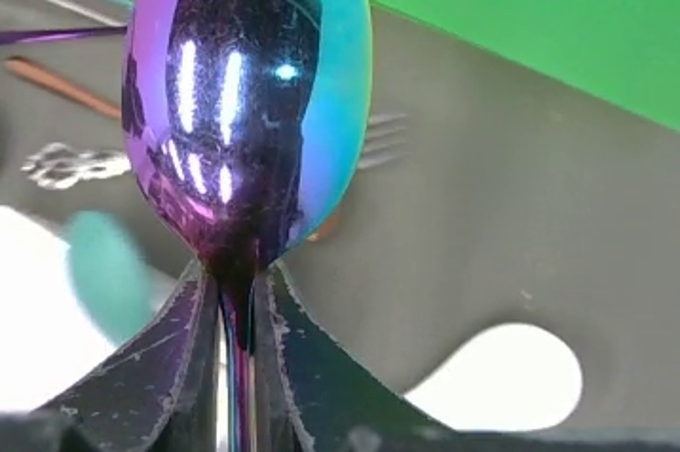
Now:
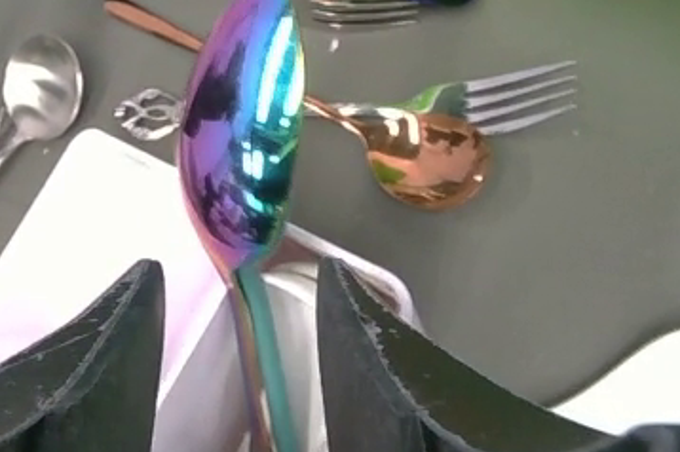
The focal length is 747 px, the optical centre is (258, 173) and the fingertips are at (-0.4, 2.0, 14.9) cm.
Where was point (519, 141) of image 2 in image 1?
[368, 177]
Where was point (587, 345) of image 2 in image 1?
[426, 343]
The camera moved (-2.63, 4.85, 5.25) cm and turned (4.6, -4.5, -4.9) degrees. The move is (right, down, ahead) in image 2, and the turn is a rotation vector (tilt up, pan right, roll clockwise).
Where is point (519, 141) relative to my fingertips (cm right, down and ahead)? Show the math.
In image 1: (368, 177)
Lens distortion: small
Corrected for the turn = (368, 177) rotated by (-4.6, 4.5, 4.9) degrees = (426, 250)
Parallax in y = 250 − 141 = 109 px
Pixels from centre = 250 − 173 = 77 px
Depth = (focal length × move down − pixels from centre × move ahead) ÷ parallax = (747 × 4.85 − 77 × 5.25) ÷ 109 = (3622.95 − 404.25) ÷ 109 = 3218.7 ÷ 109 = 29.5 cm
Right of the camera = (x − centre x) × depth ÷ focal length = (519 − 258) × 29.5 ÷ 747 = 10.3 cm
Down from the camera = (y − centre y) × depth ÷ focal length = (141 − 173) × 29.5 ÷ 747 = -1.3 cm
Offset = (right, down, depth) − fingertips = (10.3, -1.3, 29.5) − (-0.4, 2.0, 14.9) = (10.7, -3.3, 14.6) cm
Would the fingertips close on that exact spot? no
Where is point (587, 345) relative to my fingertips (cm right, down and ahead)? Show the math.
In image 1: (426, 343)
Lens distortion: small
Corrected for the turn = (426, 343) rotated by (-4.6, 4.5, 4.9) degrees = (475, 429)
Parallax in x = 475 − 587 = -112 px
Pixels from centre = 475 − 258 = 217 px
Depth = (focal length × move right − pixels from centre × move ahead) ÷ parallax = (747 × (-2.63) − 217 × 5.25) ÷ (-112) = (-1964.61 − 1139.25) ÷ (-112) = -3103.86 ÷ (-112) = 27.7 cm
Right of the camera = (x − centre x) × depth ÷ focal length = (587 − 258) × 27.7 ÷ 747 = 12.2 cm
Down from the camera = (y − centre y) × depth ÷ focal length = (345 − 173) × 27.7 ÷ 747 = 6.4 cm
Offset = (right, down, depth) − fingertips = (12.2, 6.4, 27.7) − (-0.4, 2.0, 14.9) = (12.6, 4.4, 12.8) cm
Would the fingertips close on that exact spot? no
